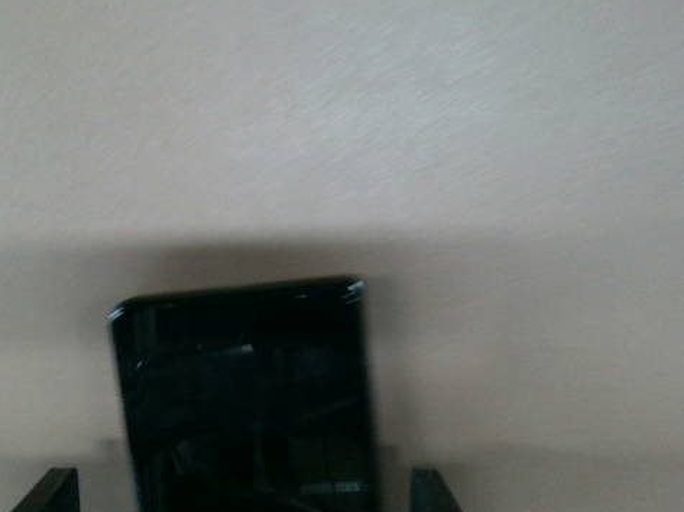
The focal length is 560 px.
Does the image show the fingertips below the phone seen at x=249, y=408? Yes.
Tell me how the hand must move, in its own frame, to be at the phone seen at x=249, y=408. 2 mm right, 25 mm up, 7 mm back.
